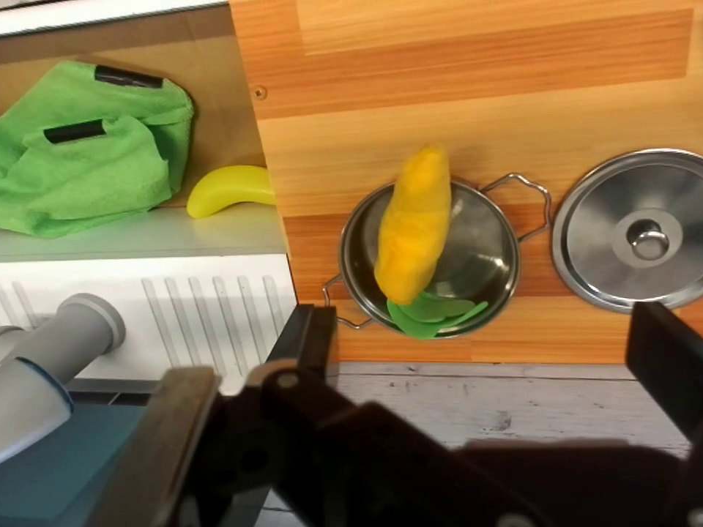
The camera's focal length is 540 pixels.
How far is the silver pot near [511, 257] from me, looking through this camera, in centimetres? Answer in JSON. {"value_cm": 29.5}
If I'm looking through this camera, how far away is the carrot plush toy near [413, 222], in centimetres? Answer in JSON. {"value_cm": 26.3}
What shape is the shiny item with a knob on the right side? Round
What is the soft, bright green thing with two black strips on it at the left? It looks like a green cloth or towel.
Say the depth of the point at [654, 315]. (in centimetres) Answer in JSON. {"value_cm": 14.1}
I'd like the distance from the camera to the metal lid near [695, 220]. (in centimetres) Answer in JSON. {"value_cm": 27.0}
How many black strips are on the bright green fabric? Two
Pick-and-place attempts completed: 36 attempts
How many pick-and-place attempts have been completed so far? 36 attempts
